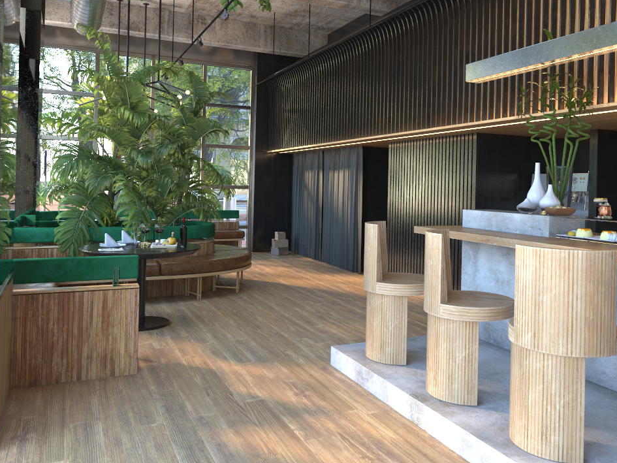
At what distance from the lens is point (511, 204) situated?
6.69 meters

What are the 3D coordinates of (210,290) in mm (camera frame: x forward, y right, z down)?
(7658, -1238, 748)

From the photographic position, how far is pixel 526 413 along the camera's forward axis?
2.73 meters

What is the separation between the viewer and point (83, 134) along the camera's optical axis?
709 cm

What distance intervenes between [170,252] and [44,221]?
3.27 meters

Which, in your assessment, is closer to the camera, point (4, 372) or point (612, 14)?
point (4, 372)

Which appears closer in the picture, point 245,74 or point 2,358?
point 2,358

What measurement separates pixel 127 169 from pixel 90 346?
386 cm

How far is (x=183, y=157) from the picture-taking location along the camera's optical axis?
26.1 feet

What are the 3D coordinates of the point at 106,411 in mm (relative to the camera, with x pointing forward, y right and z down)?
(3703, -1197, 1067)

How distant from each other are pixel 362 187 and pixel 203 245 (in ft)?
9.03

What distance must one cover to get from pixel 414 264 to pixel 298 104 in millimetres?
4081

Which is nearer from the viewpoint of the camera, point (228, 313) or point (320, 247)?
point (228, 313)

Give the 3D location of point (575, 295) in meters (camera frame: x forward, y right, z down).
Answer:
(2.53, 1.20, 0.29)

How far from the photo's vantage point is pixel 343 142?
8500mm

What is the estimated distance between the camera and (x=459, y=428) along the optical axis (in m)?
3.04

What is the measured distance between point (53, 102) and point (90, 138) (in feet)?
11.4

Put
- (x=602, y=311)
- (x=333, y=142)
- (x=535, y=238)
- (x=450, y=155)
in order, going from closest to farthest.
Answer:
(x=602, y=311) → (x=535, y=238) → (x=450, y=155) → (x=333, y=142)

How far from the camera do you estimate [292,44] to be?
11.2 metres

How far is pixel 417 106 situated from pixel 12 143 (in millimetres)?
4362

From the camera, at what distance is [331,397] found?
3894 mm

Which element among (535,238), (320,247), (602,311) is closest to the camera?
(602,311)

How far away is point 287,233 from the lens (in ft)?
40.0
